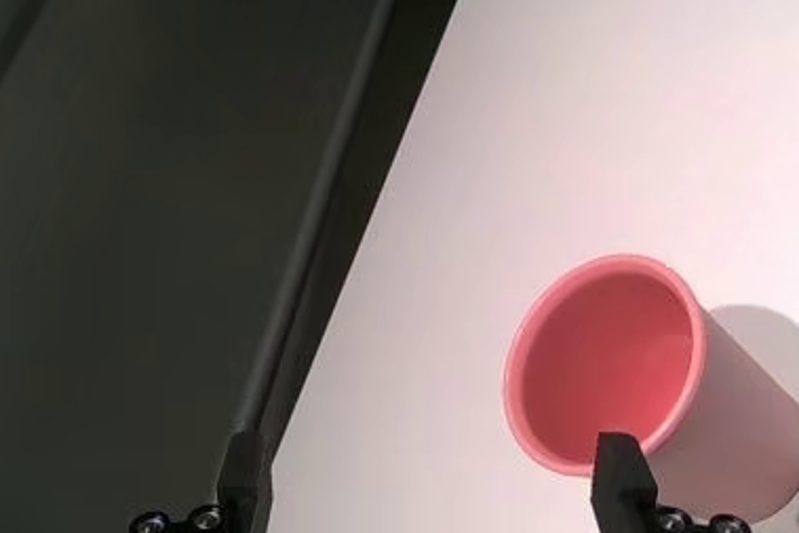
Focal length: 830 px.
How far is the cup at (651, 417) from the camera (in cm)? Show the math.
Physical span ≈ 9.2 cm
Edge pixels: (540, 297), (746, 519)
Apparent span = √((746 - 540)² + (519 - 297)²) = 303 px
Depth = focal length · physical span / apparent span = 830 · 9.2 / 303 = 25.2 cm
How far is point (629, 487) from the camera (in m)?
0.155
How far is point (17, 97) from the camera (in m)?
0.849
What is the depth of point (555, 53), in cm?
47.1
